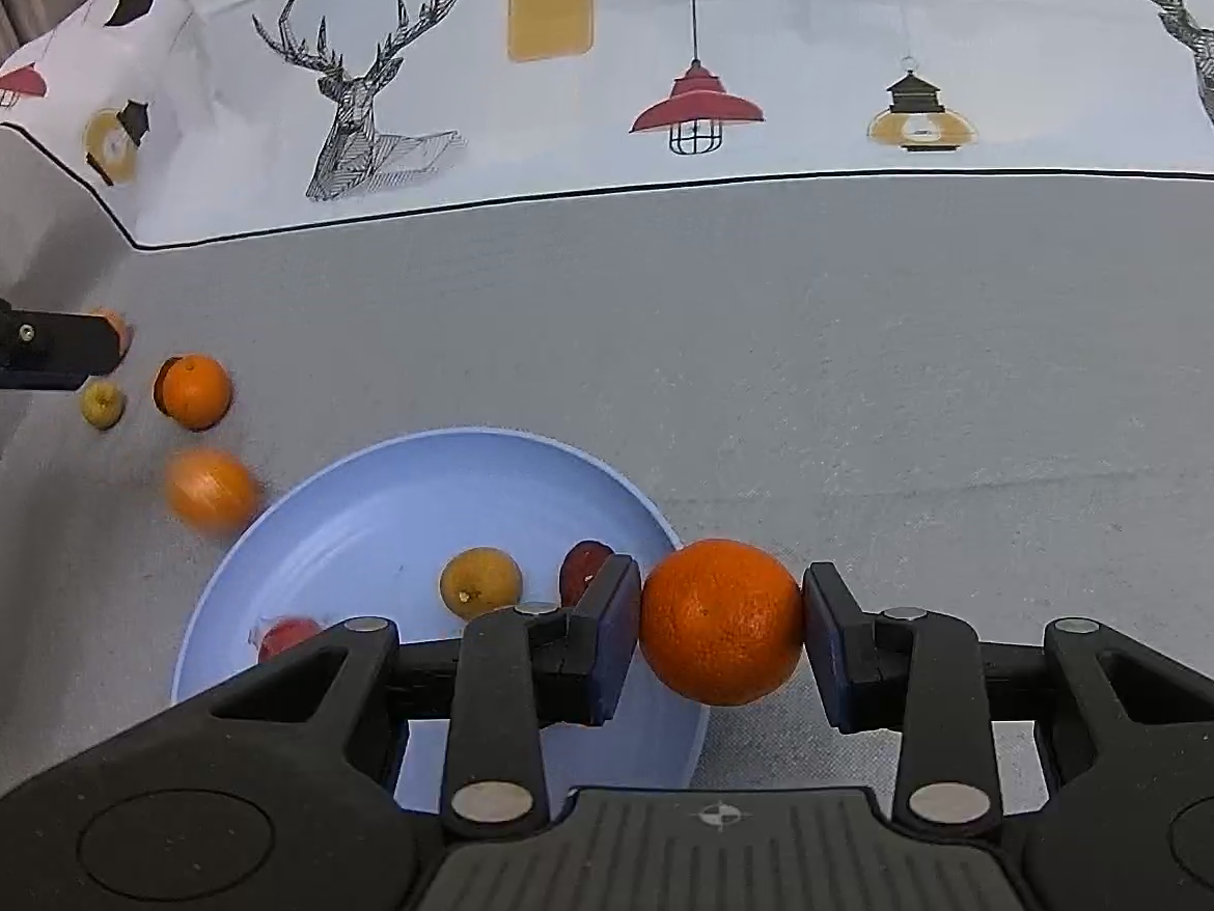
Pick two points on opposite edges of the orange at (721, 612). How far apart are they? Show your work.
True size ~ 3.0 cm
Endpoints: (721, 540), (721, 705)
Apparent size = 705 - 540 = 165 px
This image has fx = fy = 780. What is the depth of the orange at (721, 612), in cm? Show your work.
Depth = focal length * true size / apparent size = 780 * 3.0 / 165 = 14.2 cm
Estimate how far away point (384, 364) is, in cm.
35.8
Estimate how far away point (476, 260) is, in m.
0.41
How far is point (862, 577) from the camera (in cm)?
26.1
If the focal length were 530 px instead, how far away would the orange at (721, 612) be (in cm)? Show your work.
Depth = focal length * true size / apparent size = 530 * 3.0 / 165 = 9.6 cm
